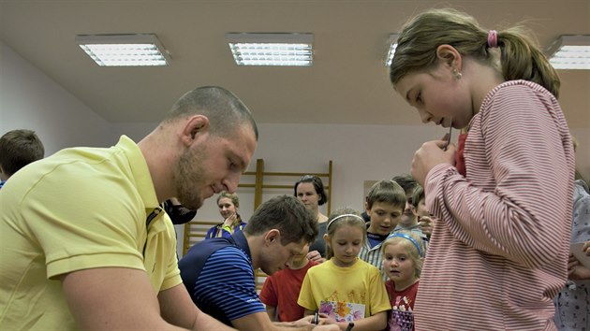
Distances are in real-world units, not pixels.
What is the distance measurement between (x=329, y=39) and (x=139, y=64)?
2058 millimetres

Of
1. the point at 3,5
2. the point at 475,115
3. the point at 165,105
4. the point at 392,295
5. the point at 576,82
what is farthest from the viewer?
the point at 165,105

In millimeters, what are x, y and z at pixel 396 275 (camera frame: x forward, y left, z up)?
(2578, -494, -535)

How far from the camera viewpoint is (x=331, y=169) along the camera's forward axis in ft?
23.5

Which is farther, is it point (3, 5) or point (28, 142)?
point (3, 5)

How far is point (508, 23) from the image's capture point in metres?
4.32

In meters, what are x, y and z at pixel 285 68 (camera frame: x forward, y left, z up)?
(5.62, 0.10, 1.03)

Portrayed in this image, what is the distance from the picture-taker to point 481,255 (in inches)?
38.4

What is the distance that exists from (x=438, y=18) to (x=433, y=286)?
584mm

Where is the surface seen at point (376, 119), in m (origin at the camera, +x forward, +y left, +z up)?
(7.02, -1.08, 0.61)

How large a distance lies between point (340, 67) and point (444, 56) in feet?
14.5

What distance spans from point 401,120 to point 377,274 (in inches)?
183

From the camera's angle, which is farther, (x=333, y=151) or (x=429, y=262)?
(x=333, y=151)

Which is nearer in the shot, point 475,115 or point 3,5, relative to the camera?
point 475,115

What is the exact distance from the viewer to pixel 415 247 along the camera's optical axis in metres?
2.60

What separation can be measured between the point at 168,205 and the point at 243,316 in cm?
46

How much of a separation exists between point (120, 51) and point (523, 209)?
16.6 feet

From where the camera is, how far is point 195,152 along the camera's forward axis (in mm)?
1171

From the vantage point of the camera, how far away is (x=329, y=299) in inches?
103

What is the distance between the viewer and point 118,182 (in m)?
0.98

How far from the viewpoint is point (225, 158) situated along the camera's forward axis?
1.21 metres

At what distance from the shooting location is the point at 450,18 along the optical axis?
117cm

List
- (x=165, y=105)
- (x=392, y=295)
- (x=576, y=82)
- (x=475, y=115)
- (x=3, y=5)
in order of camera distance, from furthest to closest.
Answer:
(x=165, y=105), (x=576, y=82), (x=3, y=5), (x=392, y=295), (x=475, y=115)
